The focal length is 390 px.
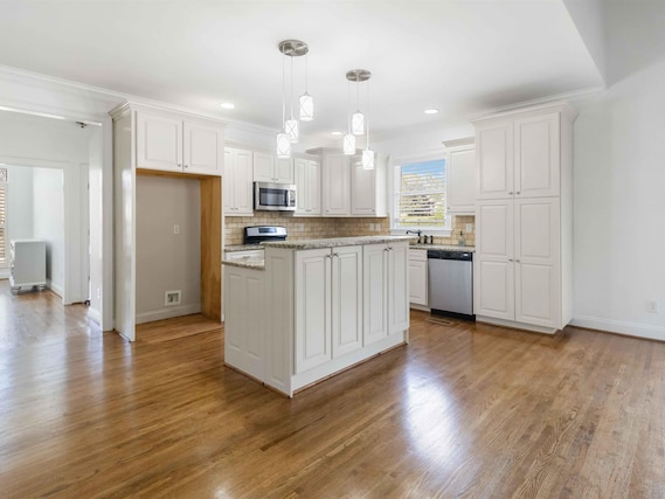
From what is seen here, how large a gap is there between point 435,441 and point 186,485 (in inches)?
51.4

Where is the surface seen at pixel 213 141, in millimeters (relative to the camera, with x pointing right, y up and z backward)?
(-1418, 1281, -4648)

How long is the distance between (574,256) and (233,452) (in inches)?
165

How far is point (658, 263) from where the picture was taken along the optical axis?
3.95 m

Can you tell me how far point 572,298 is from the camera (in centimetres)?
444

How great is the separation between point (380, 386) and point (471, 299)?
7.80 feet

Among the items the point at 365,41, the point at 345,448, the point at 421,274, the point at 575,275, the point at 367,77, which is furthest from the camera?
the point at 421,274

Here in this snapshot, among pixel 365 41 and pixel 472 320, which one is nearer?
pixel 365 41

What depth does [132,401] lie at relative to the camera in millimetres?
2683

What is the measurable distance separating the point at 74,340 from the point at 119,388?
166 cm

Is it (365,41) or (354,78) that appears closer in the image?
(365,41)

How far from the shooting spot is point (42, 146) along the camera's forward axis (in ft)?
18.4

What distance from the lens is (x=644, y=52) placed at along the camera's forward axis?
3977mm

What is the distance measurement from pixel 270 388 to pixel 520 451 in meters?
1.68

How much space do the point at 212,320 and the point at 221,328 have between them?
44cm

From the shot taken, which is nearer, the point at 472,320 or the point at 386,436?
the point at 386,436

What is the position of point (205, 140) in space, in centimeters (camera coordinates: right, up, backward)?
(-149, 127, -457)

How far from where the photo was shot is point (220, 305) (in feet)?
16.0

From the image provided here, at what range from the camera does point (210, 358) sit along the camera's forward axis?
355 cm

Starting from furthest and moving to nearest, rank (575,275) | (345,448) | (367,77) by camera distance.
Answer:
1. (575,275)
2. (367,77)
3. (345,448)

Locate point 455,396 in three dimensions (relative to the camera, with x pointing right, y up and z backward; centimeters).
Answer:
(86, -104, -273)

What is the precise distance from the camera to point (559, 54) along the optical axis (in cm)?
331

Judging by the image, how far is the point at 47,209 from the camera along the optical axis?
24.1 feet
